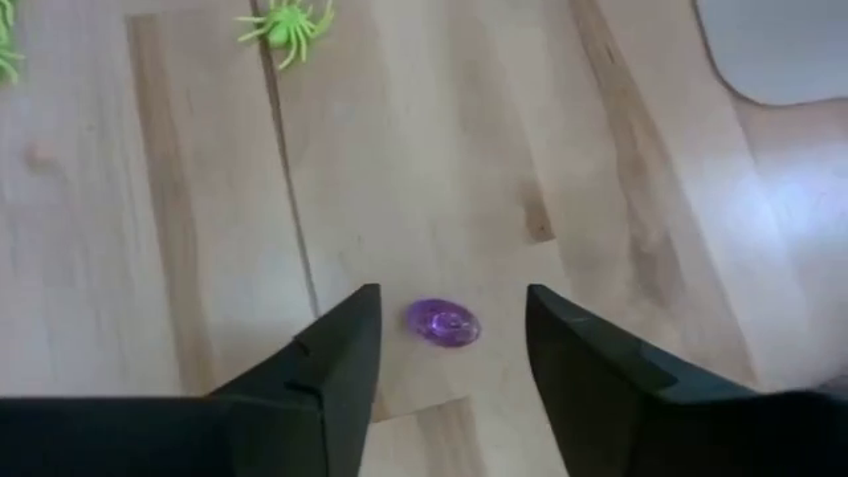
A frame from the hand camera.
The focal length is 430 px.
> A speaker who always confuses left and right asks for 'the left one' of the yellow-green spider seen at [289, 31] and the purple trinket seen at [440, 319] in this picture. Which do they actually want, the purple trinket seen at [440, 319] or the yellow-green spider seen at [289, 31]?
the purple trinket
> If I crop a thin strip at a time from the right side, which of the yellow-green spider seen at [289, 31] or the purple trinket seen at [440, 319] stays in the picture longer?
the yellow-green spider
